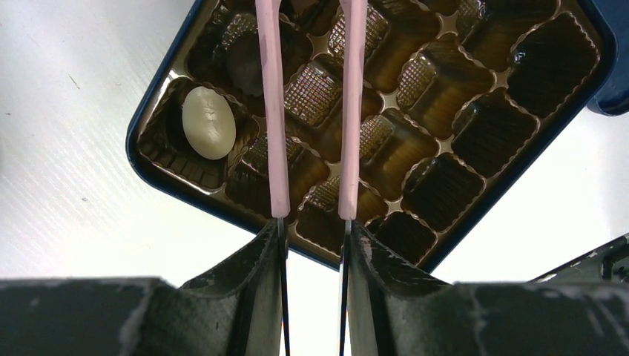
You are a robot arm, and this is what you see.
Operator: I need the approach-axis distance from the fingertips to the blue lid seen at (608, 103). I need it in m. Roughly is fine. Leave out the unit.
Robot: 0.11
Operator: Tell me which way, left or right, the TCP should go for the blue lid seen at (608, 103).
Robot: right
